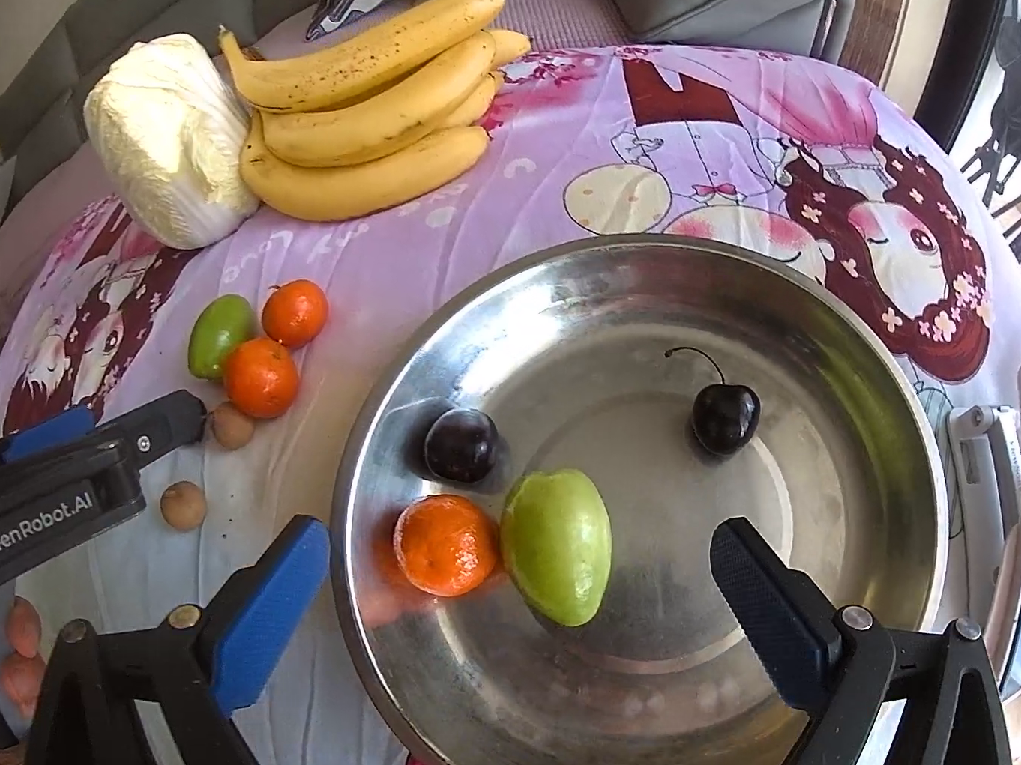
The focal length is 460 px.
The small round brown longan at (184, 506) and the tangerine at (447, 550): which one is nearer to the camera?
It looks like the tangerine is nearer.
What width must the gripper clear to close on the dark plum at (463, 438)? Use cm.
Something like 3 cm.
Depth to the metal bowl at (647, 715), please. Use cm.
The depth is 13 cm.
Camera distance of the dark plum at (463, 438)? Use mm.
Approximately 171 mm.
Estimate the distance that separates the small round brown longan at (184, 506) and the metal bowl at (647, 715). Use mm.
The distance is about 227 mm.
